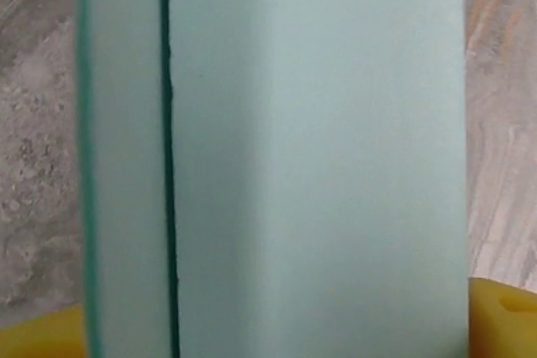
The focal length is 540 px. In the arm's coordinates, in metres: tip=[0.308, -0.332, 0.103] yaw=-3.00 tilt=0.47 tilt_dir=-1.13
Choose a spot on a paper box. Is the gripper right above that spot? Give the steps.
Paper box: pixel (317, 166)
Where the gripper would land: (317, 312)
Error right in the picture: about 0.004 m
Error up in the picture: about 0.028 m
Picture right, in the arm's axes = (cos(yaw), sin(yaw)) = (cos(-3.00), sin(-3.00)) = (-0.990, -0.141)
Picture up, in the arm's axes = (-sin(yaw), cos(yaw)) = (0.141, -0.990)
Move = error right * picture right + error up * picture up = 0.004 * (-0.990, -0.141) + 0.028 * (0.141, -0.990) = (0.000, -0.028) m
Goal = tip + move = (0.308, -0.332) + (0.000, -0.028) = (0.308, -0.360) m
Length of the move = sqrt(0.000^2 + (-0.028)^2) = 0.028 m
Lined up (within 0.02 m)? 0.028 >= 0.02, so no
